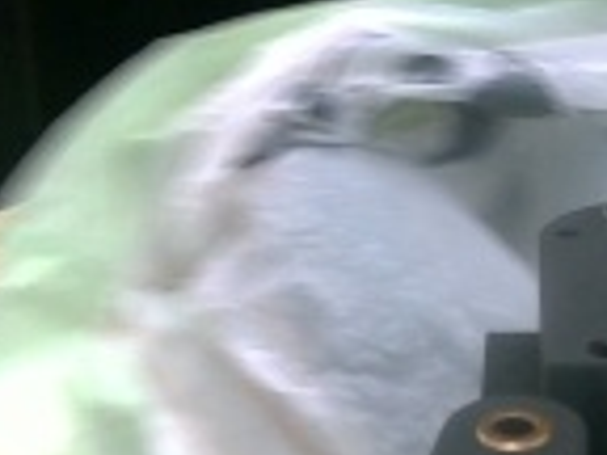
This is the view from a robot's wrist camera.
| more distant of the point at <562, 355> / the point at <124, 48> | The point at <124, 48>. |
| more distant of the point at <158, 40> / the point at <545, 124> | The point at <158, 40>. |
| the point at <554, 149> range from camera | 16cm. |
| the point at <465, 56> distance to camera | 17cm. |
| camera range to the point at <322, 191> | 16cm. |
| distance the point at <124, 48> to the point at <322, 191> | 161cm. |
